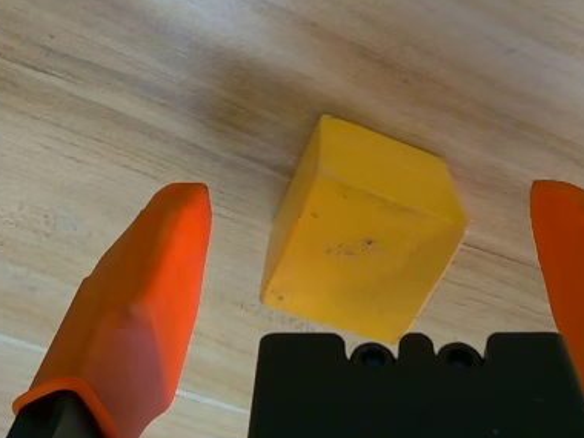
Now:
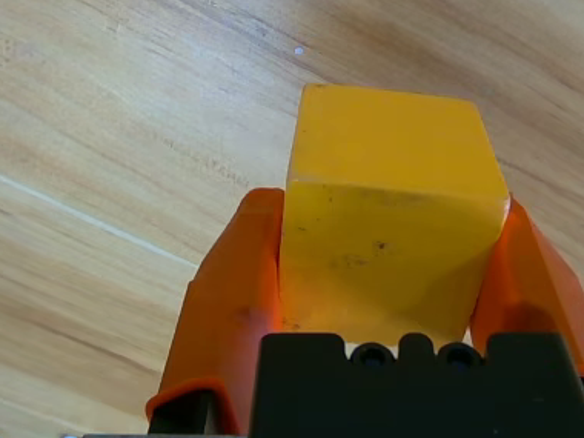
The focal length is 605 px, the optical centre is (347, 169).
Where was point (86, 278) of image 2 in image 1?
out of view
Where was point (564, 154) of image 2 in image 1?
out of view
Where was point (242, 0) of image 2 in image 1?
hidden
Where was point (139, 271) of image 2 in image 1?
[209, 428]
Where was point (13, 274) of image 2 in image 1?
out of view
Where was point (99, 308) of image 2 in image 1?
out of view
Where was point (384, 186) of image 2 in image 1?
moved
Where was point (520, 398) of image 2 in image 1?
on the gripper
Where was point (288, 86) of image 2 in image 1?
hidden
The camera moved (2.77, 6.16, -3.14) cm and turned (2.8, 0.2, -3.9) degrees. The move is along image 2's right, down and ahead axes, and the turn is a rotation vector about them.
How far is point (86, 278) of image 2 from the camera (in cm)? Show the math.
In image 1: out of view, so can't triangulate
Depth by eye ≈ 25.1 cm
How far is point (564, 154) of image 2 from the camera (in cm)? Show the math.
In image 1: out of view, so can't triangulate
Depth by eye ≈ 23.2 cm
